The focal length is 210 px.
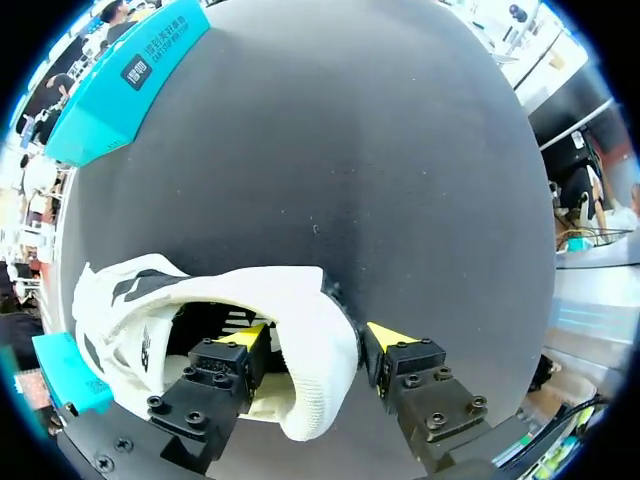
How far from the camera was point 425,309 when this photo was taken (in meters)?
0.163

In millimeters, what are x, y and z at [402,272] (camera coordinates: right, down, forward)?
(71, 23, 167)

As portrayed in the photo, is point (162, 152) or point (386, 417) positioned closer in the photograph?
point (386, 417)

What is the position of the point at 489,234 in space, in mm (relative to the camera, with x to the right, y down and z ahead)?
(175, -11, 164)

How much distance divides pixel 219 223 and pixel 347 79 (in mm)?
214

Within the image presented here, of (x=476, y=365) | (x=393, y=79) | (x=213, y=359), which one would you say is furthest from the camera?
(x=393, y=79)

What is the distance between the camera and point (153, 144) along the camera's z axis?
200 millimetres

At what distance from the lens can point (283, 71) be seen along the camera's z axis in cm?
19.6

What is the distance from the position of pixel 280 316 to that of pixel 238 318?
0.063 metres

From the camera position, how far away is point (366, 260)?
0.558 ft

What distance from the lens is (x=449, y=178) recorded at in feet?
0.564

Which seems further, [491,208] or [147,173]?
[147,173]

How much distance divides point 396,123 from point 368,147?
0.047 meters

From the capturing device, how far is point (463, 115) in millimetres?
177

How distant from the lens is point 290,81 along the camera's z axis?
0.635ft

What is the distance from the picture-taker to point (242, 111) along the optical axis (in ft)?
0.632

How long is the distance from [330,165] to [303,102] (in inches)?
3.39

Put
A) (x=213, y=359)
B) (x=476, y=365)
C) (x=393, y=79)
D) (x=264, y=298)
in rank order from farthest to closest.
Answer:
(x=393, y=79)
(x=476, y=365)
(x=264, y=298)
(x=213, y=359)

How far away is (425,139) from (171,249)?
28.5 centimetres

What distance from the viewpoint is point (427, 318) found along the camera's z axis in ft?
0.531

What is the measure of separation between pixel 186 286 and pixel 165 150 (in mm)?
219

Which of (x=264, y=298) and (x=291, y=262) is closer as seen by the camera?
(x=264, y=298)

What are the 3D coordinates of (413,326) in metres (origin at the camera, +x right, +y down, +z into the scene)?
(0.083, 0.071, 0.162)
